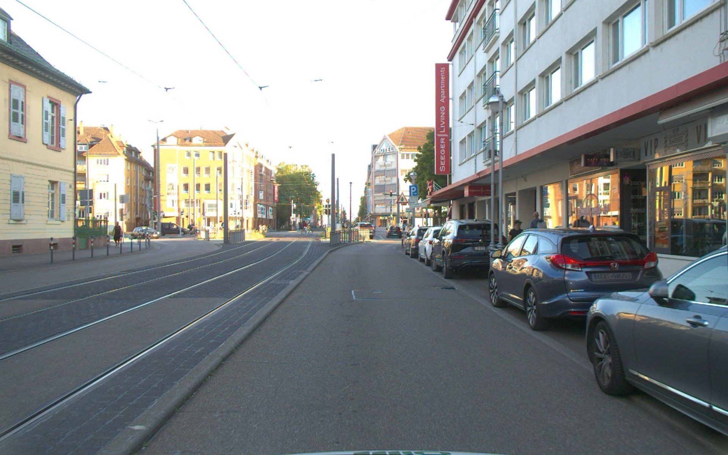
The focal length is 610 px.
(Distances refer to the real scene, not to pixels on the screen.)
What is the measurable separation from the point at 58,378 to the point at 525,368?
15.6 feet

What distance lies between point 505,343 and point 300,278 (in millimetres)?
9722

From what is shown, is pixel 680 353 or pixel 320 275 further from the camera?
pixel 320 275

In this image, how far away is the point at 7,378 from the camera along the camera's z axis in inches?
230

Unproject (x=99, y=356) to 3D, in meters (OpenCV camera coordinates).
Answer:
(-2.99, 1.41, 6.78)

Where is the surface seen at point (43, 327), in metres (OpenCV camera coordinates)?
(-4.64, 1.40, 8.70)

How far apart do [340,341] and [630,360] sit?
3.85 metres

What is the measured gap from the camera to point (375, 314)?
10766mm

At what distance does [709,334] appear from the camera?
165 inches

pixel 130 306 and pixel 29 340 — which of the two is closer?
pixel 29 340

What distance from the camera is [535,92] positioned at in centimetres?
2323

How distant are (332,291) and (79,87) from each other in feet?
88.3

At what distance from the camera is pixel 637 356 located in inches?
206

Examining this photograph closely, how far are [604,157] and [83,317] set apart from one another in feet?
40.5

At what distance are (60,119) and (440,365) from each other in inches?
1288

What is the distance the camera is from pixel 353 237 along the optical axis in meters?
49.3

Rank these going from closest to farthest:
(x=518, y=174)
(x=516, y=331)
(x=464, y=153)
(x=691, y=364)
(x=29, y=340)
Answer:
(x=691, y=364), (x=29, y=340), (x=516, y=331), (x=518, y=174), (x=464, y=153)

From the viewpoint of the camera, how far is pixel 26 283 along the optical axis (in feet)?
57.0

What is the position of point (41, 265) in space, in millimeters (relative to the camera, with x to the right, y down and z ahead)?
(-13090, 1593, 24388)

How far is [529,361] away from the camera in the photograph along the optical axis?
706 cm

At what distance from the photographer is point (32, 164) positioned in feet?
100

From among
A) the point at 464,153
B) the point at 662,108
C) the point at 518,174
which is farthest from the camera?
the point at 464,153

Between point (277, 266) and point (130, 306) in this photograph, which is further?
point (277, 266)
